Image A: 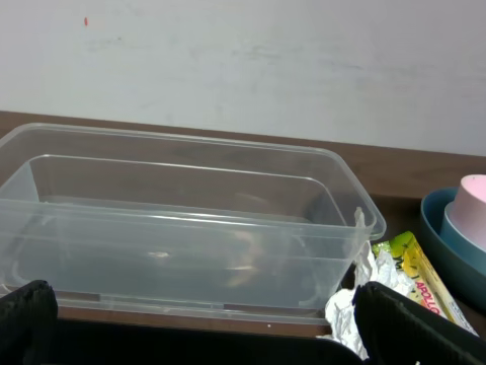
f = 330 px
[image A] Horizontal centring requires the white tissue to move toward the left.
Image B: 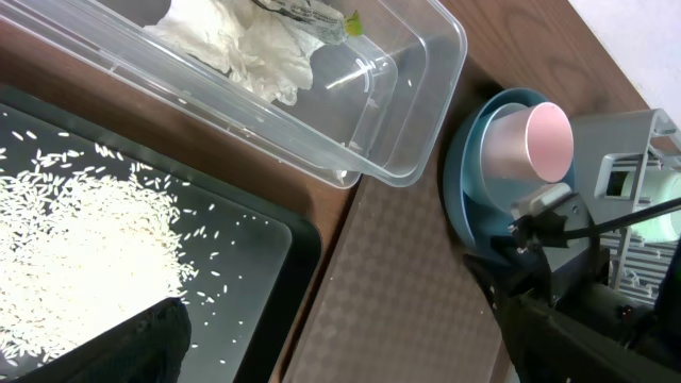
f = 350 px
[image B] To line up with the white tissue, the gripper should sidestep left.
